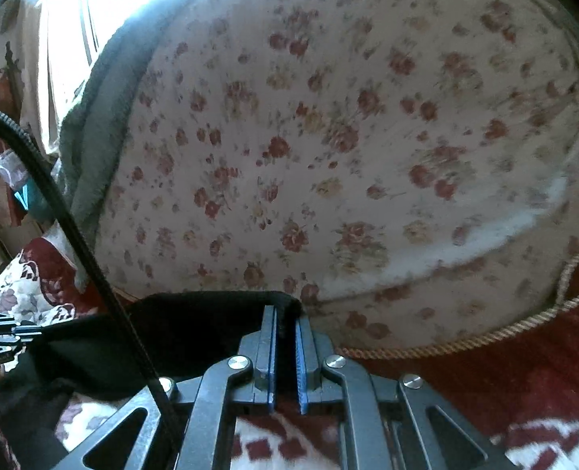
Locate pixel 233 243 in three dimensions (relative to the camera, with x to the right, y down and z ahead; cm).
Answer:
(-6.4, 0.9, 28.0)

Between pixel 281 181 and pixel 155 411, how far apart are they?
0.801ft

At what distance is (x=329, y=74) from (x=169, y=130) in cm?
24.2

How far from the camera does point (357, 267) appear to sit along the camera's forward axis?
0.742 ft

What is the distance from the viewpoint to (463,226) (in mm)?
188

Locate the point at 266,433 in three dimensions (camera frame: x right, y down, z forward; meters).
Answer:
(-0.020, 0.180, 0.172)

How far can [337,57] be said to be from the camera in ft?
0.709

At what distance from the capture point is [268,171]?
27.3 centimetres

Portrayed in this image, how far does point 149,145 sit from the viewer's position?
34.0cm

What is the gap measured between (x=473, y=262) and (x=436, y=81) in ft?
0.614

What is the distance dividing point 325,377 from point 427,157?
0.745 ft

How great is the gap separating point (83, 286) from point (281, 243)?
0.510 metres

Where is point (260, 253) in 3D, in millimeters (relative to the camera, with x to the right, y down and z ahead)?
(-31, 20, 266)

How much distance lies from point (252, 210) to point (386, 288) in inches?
6.47

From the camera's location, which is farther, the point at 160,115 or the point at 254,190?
the point at 160,115

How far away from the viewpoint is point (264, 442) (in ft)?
0.534

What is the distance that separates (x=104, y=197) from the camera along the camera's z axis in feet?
1.328

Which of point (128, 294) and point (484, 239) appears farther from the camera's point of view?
point (128, 294)

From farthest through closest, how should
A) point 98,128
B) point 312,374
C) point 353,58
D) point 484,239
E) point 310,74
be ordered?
point 98,128
point 310,74
point 353,58
point 484,239
point 312,374

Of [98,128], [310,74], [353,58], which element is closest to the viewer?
[353,58]

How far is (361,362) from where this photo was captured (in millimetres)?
231

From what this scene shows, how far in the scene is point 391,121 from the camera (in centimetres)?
22.6

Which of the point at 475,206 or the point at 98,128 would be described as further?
the point at 98,128
